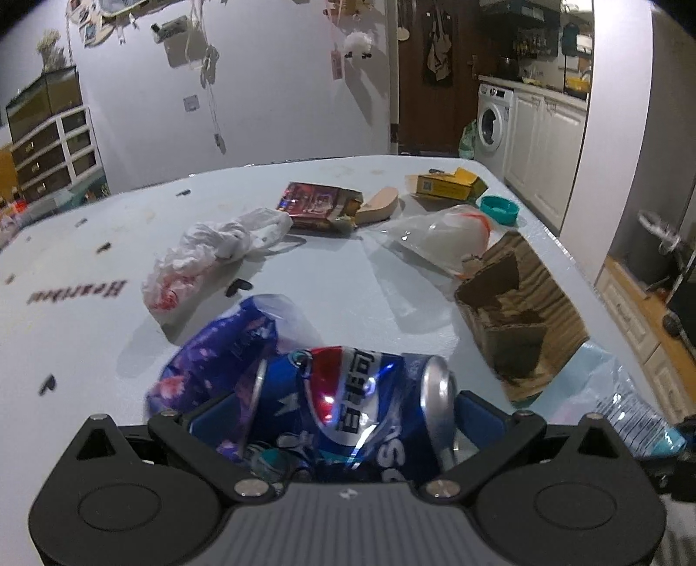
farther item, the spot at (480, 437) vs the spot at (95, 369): The spot at (95, 369)
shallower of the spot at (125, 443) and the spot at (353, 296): The spot at (125, 443)
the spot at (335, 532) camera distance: 48 millimetres
